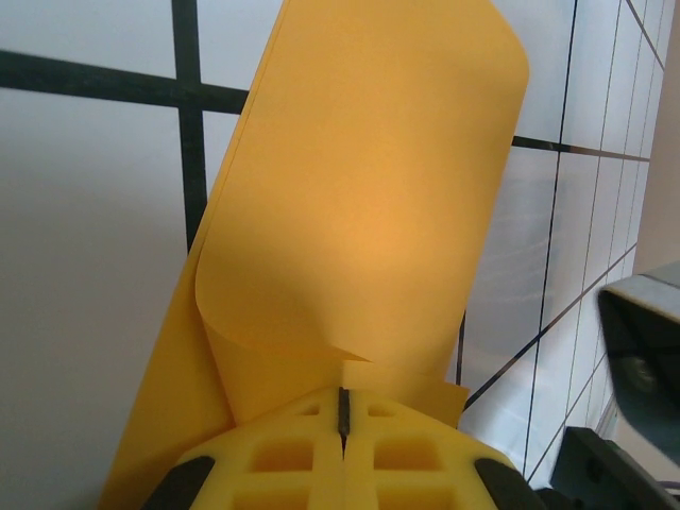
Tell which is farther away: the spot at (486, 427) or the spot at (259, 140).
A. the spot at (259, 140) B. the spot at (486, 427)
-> B. the spot at (486, 427)
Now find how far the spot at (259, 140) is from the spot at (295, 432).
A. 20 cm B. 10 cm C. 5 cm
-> C. 5 cm
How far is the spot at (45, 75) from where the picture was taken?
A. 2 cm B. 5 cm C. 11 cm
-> B. 5 cm
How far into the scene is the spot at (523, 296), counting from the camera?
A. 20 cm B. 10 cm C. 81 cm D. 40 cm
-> A. 20 cm
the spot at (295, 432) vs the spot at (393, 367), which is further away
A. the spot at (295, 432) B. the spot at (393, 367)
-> B. the spot at (393, 367)
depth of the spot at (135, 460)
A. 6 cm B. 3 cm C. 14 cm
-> A. 6 cm
